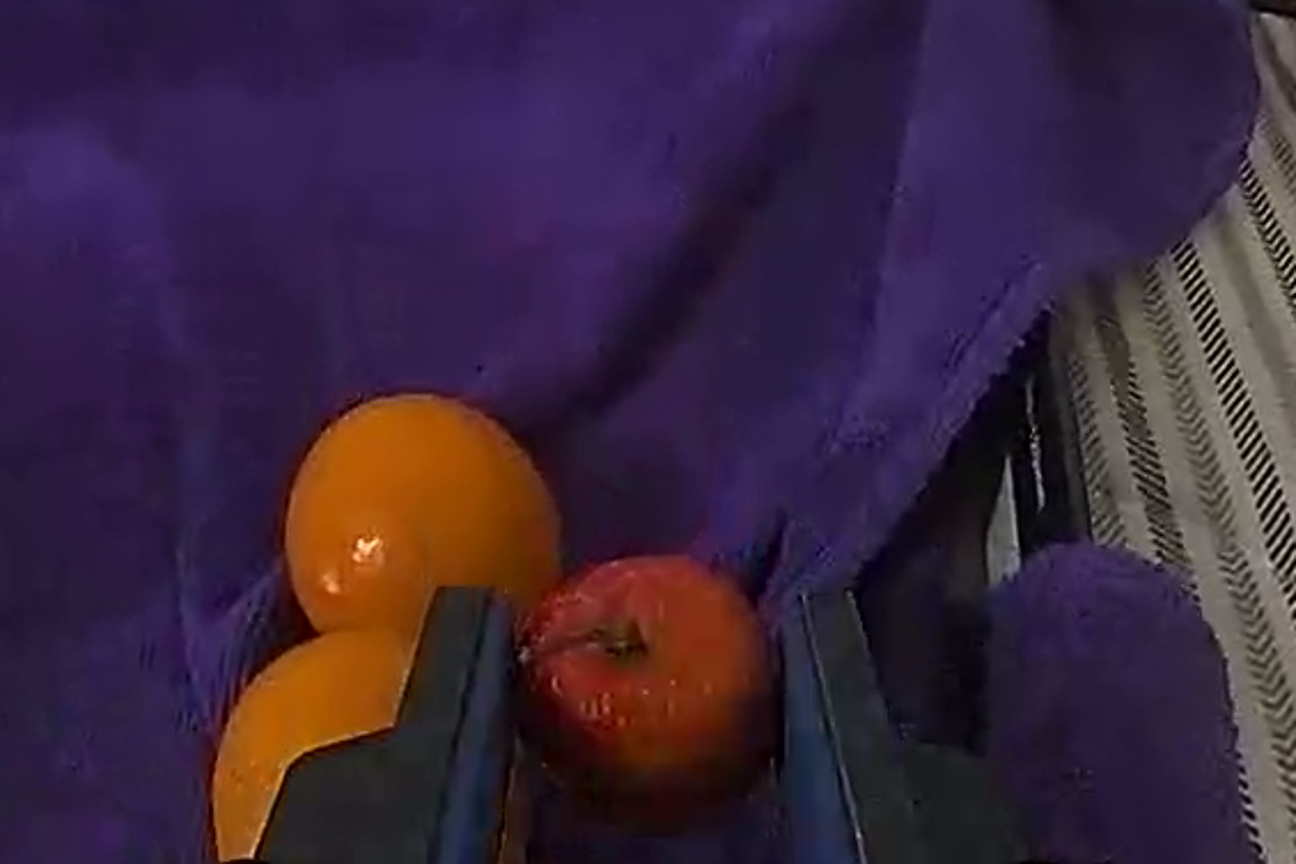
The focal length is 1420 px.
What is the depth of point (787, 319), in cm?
19.0
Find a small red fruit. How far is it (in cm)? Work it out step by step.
Location: (645, 654)
Opposite edges: (646, 558), (646, 821)
Apparent size = 821 - 558 = 263 px
Real size ≈ 2.2 cm
Distance from the camera = focal length × real size / apparent size = 1420 × 2.2 / 263 = 11.9 cm
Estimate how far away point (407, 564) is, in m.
0.146
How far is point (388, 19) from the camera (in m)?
0.236
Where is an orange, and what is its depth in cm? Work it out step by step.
Location: (416, 498)
Opposite edges: (285, 538), (546, 484)
Apparent size = √((546 - 285)² + (538 - 484)²) = 267 px
Real size ≈ 3.0 cm
Distance from the camera = focal length × real size / apparent size = 1420 × 3.0 / 267 = 16.0 cm
